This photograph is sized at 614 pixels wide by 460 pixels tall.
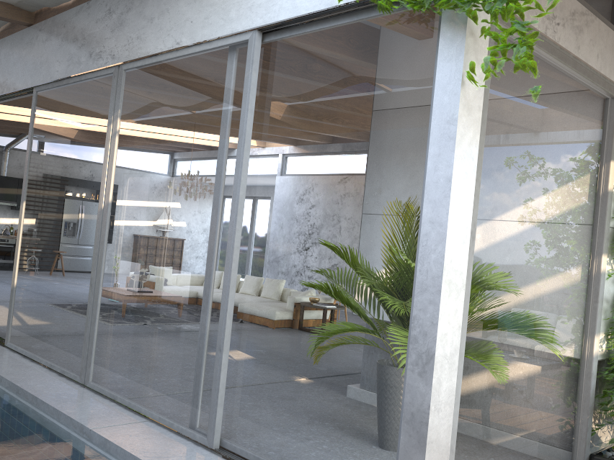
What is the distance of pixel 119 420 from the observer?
4.57 m

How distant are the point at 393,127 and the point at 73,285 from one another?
361 centimetres

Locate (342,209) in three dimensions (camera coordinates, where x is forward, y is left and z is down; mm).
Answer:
(3599, -202, -118)

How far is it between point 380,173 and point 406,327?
830 mm

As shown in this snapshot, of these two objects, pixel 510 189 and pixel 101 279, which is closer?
pixel 510 189

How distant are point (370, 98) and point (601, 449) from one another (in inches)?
120

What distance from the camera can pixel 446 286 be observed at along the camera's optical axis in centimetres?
300

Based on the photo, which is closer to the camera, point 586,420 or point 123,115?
point 586,420

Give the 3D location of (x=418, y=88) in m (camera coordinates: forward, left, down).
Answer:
(3.29, -0.58, -0.73)

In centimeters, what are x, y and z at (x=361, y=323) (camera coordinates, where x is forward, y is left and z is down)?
(343, -29, 50)

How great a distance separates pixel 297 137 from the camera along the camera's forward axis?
3.92 metres

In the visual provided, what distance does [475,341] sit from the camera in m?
3.32

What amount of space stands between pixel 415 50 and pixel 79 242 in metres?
3.68

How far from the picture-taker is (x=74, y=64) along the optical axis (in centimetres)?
609

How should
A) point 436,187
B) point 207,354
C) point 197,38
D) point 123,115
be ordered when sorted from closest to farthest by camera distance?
point 436,187 → point 207,354 → point 197,38 → point 123,115

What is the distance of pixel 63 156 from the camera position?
613 cm

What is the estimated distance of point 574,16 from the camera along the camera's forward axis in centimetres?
380

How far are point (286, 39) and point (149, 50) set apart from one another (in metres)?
1.53

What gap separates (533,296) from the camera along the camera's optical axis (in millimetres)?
3752

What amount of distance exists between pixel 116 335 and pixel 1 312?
4.83 m

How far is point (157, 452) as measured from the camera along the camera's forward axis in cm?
398

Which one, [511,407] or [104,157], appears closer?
[511,407]

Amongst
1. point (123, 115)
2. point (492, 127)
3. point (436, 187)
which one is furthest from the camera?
point (123, 115)
